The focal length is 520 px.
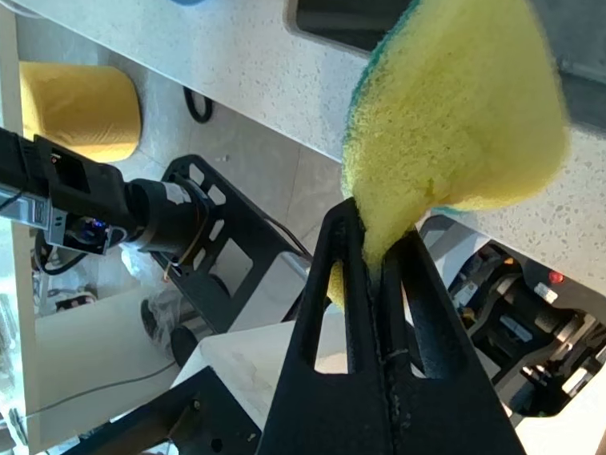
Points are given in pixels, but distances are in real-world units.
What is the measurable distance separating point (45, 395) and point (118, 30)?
1201 millimetres

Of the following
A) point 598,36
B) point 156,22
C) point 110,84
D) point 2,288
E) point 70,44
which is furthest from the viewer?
point 70,44

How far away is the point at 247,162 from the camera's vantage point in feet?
6.262

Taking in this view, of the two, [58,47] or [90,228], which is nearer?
[90,228]

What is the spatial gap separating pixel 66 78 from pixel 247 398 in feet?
6.954

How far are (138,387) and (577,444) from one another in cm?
130.7

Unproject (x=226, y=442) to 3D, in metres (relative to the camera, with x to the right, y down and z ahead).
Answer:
(-0.045, 0.126, 0.302)

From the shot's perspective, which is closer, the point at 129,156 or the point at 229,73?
the point at 229,73

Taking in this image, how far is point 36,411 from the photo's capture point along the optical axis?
1492 mm

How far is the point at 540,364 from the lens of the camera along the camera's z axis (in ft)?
3.755

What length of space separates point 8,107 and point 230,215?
0.761m

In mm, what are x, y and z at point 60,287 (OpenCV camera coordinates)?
(-1638, 409, 3520)

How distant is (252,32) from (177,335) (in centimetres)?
152.4

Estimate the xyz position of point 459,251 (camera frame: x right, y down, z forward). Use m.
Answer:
(0.340, 0.053, 1.111)

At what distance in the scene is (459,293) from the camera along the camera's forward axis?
113.9cm

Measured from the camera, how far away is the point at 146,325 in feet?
6.700

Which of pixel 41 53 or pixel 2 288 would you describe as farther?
pixel 41 53

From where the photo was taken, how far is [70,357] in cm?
169.4

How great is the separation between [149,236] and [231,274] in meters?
0.106

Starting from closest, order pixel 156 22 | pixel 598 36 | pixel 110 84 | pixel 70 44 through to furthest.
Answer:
pixel 598 36 → pixel 156 22 → pixel 110 84 → pixel 70 44

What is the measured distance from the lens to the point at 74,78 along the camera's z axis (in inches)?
83.83

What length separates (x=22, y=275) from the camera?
132.6cm

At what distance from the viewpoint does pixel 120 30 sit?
0.720 metres
